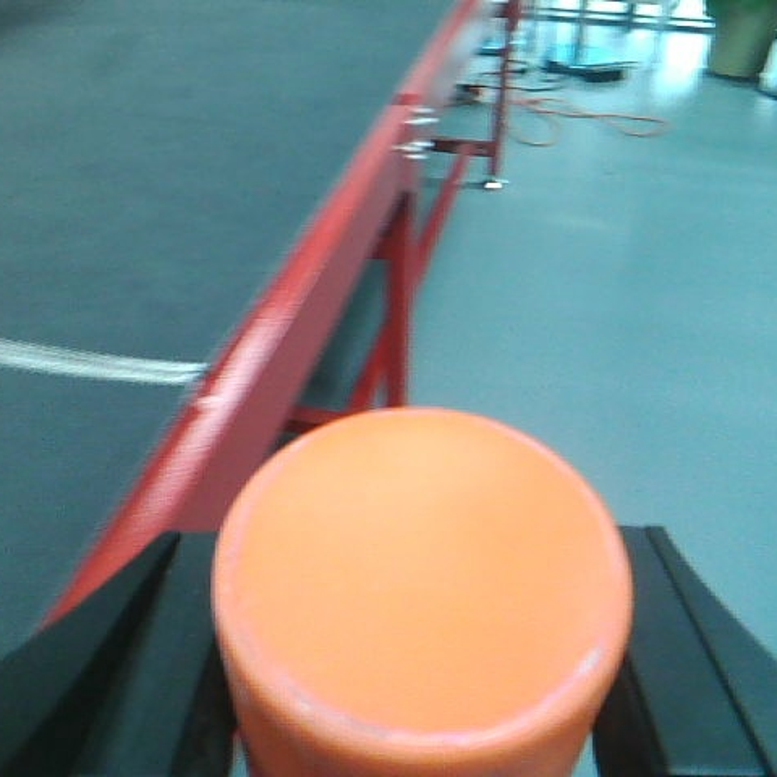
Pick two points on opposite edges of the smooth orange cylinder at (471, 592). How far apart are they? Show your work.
Real size ≈ 4.5 cm
Endpoints: (214, 592), (630, 592)
Size in the image = 630 - 214 = 416 px
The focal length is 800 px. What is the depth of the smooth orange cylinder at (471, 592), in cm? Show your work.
Depth = focal length * real size / size in the image = 800 * 4.5 / 416 = 8.7 cm
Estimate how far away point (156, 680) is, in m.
0.096
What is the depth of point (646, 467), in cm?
167.8
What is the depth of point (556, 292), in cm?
221.4
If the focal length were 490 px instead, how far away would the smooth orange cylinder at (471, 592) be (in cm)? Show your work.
Depth = focal length * real size / size in the image = 490 * 4.5 / 416 = 5.3 cm
